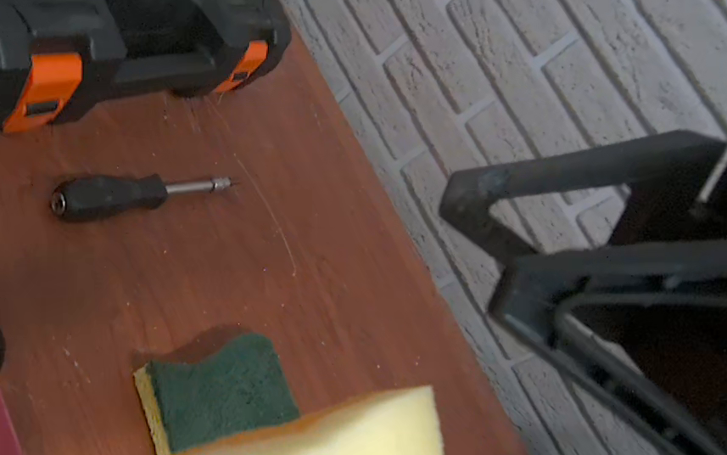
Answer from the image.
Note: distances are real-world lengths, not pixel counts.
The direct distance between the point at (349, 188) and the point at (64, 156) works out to 35.0 centimeters.
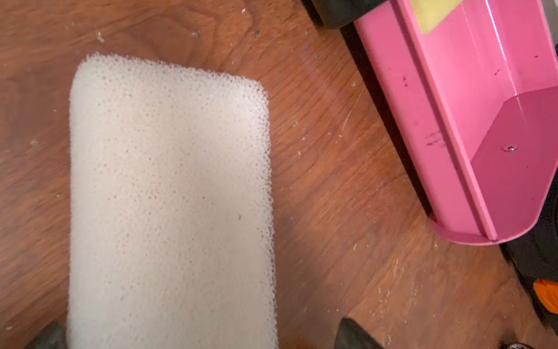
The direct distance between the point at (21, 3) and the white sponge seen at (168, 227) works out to 9.0 centimeters.
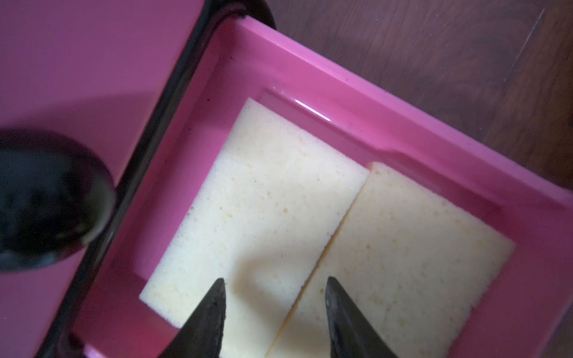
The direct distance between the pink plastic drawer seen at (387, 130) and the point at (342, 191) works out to 3.8 centimeters.
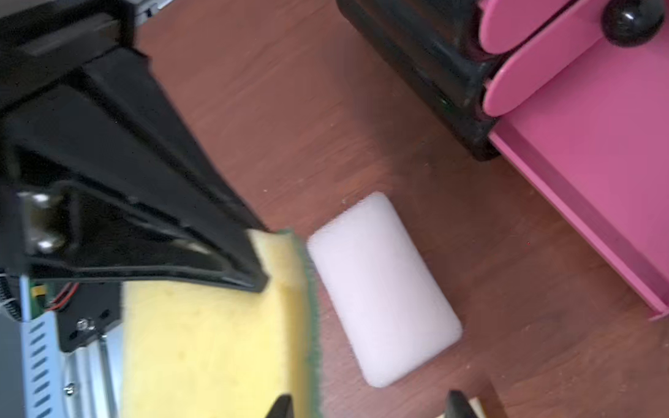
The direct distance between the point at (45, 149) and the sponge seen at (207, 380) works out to 8.0 centimeters.
